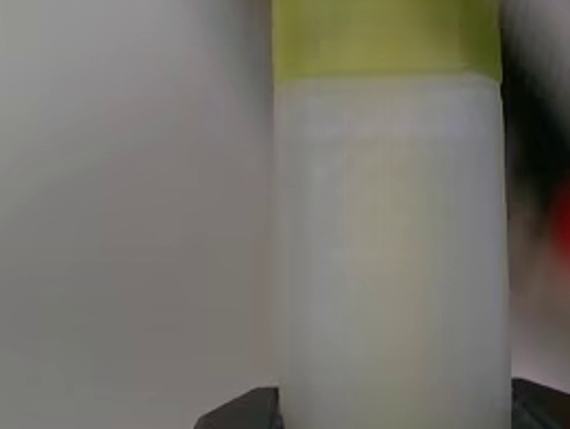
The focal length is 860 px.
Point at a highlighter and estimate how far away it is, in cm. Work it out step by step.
Location: (383, 364)
Edge pixels: (281, 327), (507, 319)
Size in the image = √((507 - 281)² + (327 - 319)²) = 226 px
Actual size ≈ 2.3 cm
Distance from the camera = focal length × actual size / size in the image = 860 × 2.3 / 226 = 8.8 cm
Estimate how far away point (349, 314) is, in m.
0.088
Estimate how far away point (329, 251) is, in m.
0.089
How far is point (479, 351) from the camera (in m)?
0.088
